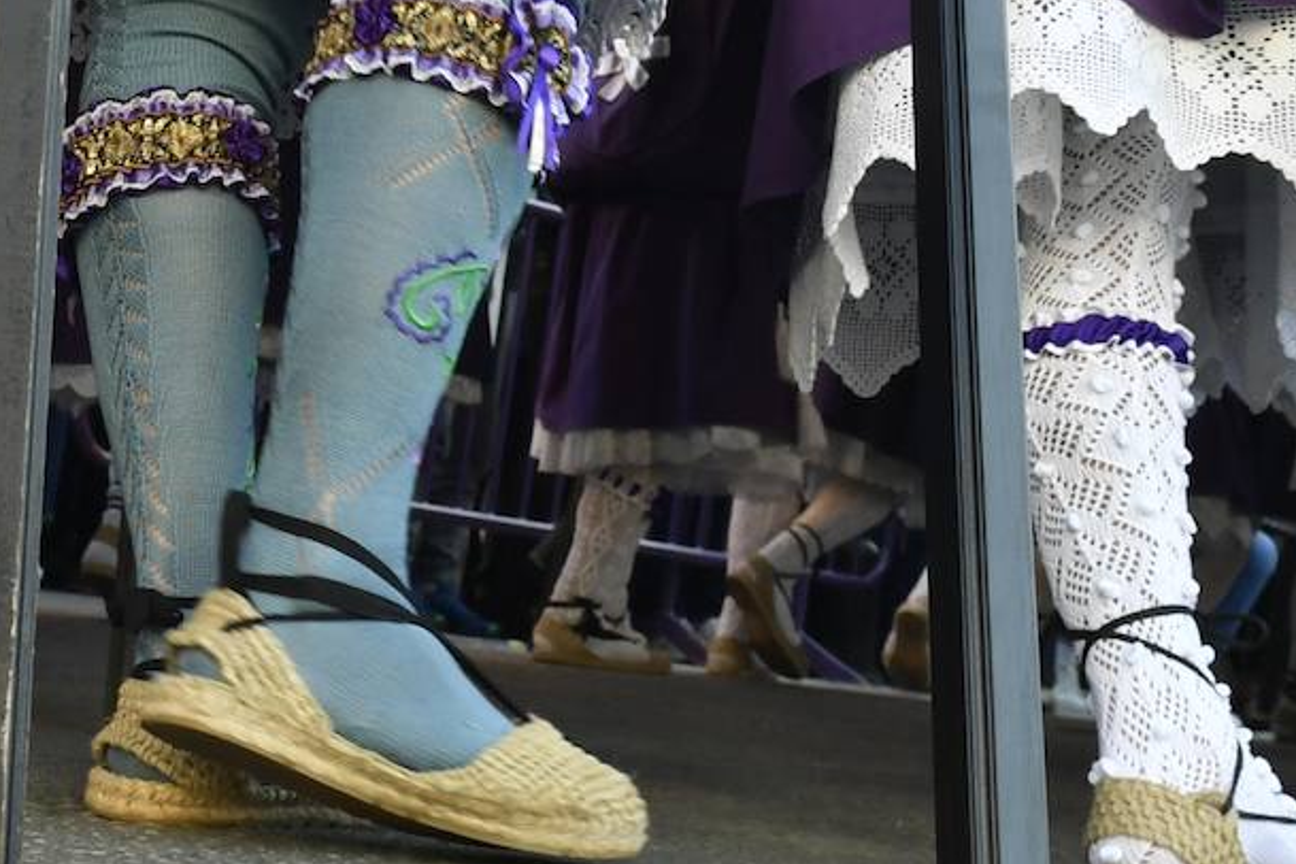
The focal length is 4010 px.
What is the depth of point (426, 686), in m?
1.883
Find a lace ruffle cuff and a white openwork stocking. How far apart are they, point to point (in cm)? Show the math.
Lace ruffle cuff: at (462, 50), depth: about 195.1 cm
White openwork stocking: at (1133, 494), depth: about 214.5 cm
Gap across the image: about 43.4 cm
Depth gap = 214.5 - 195.1 = 19.4 cm
Total distance = sqrt(gap across the image^2 + depth gap^2) = sqrt(43.4^2 + 19.4^2) = 47.5 cm
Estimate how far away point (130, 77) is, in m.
2.017
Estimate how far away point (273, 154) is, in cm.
201.2
